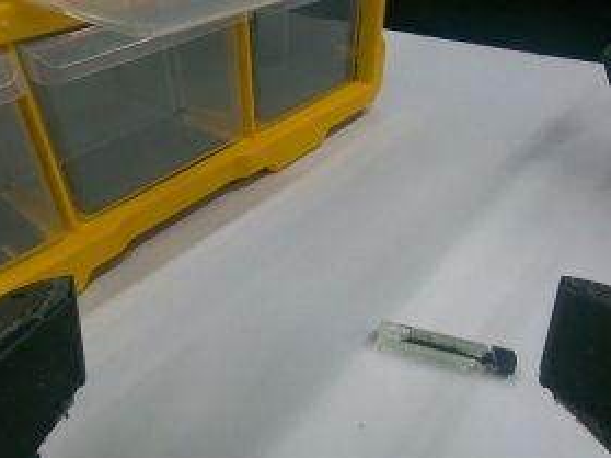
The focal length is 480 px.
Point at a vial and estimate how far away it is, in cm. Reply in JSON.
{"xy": [445, 347], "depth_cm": 19.0}
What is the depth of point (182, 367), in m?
0.19
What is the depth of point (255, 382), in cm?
18.7
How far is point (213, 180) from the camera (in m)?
0.27
